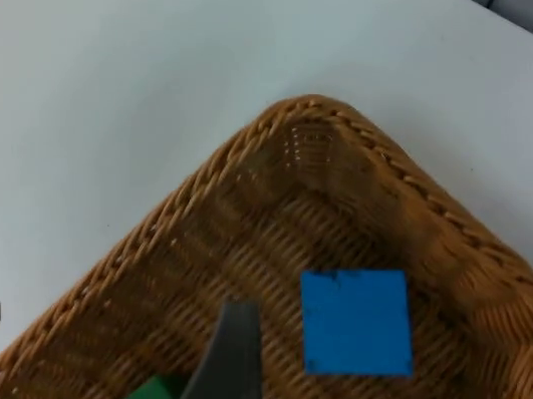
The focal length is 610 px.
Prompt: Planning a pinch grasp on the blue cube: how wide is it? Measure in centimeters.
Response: about 4.9 cm

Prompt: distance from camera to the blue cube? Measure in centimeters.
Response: about 29.7 cm

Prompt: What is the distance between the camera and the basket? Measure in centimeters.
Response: about 36.6 cm

